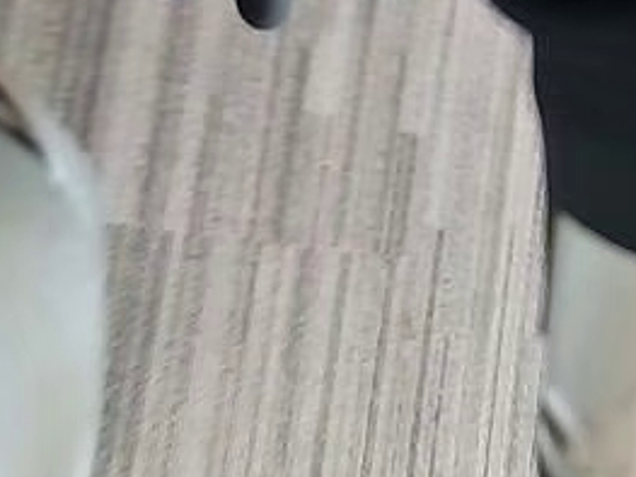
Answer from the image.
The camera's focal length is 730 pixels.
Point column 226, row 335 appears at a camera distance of 70.3 centimetres.
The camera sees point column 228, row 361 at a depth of 70.7 centimetres.
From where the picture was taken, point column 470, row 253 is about 81.9 centimetres away.
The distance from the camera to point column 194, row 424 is 69.7 centimetres.
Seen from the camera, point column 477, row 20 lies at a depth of 79.3 centimetres.
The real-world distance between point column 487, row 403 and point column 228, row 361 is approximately 31.6 centimetres.
